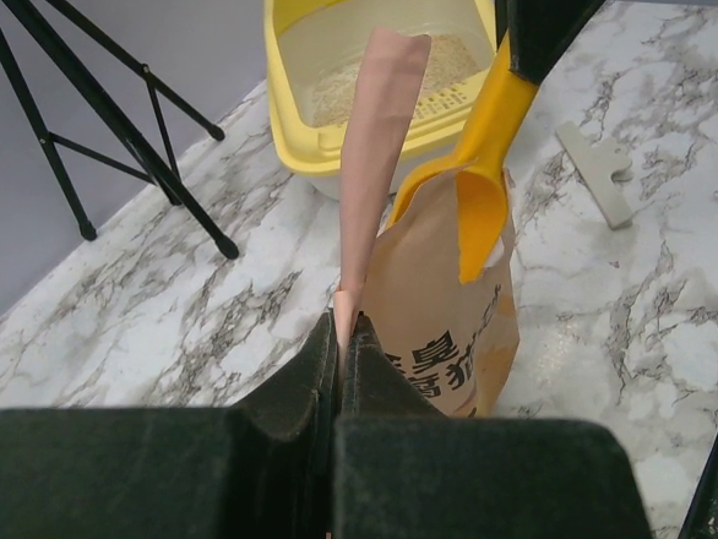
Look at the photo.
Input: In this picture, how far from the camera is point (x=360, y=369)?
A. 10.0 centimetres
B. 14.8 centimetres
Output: A
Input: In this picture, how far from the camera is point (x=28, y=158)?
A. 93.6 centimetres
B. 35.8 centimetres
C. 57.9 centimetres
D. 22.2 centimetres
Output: C
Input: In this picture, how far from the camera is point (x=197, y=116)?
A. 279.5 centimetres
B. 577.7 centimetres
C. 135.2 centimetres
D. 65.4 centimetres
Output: D
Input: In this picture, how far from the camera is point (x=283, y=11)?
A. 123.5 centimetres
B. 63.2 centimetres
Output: B
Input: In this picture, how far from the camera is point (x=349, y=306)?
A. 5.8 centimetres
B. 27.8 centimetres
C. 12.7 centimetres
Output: C
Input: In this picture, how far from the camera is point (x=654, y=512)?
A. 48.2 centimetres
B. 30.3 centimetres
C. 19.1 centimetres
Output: B
